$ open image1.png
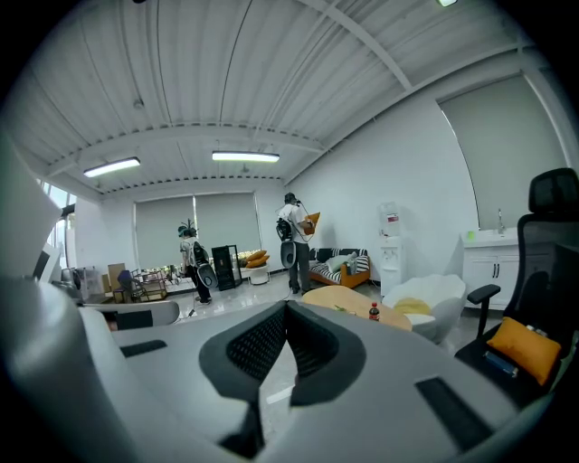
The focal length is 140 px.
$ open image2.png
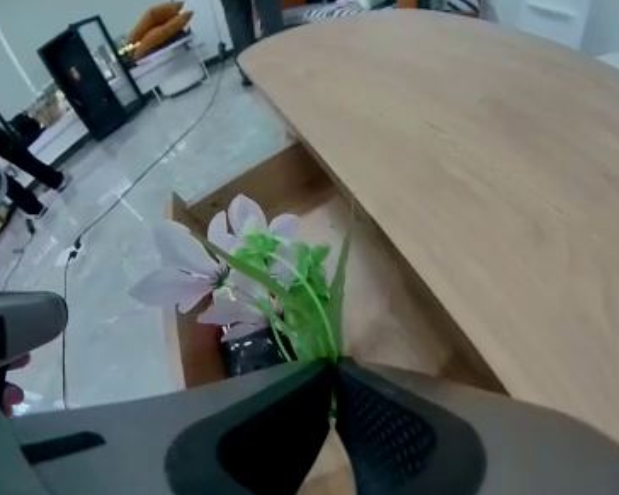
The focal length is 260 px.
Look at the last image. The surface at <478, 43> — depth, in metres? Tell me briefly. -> Roughly 0.26 m from the viewpoint.
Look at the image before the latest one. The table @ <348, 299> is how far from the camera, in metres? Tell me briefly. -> Depth: 1.05 m.
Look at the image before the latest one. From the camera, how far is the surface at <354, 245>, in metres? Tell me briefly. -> The camera is 2.36 m from the surface at <354, 245>.
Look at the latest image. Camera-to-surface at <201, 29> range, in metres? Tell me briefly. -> 2.09 m, roughly.
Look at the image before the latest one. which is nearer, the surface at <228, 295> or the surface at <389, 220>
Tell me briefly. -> The surface at <389, 220>.
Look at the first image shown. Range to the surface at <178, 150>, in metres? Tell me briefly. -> Estimated at 1.75 m.
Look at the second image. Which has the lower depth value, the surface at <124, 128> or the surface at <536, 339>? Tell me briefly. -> The surface at <536, 339> is in front.
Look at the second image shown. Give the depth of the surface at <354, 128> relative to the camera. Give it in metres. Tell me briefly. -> Its depth is about 0.19 m.
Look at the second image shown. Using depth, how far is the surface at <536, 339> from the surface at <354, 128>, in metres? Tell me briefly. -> ~0.18 m
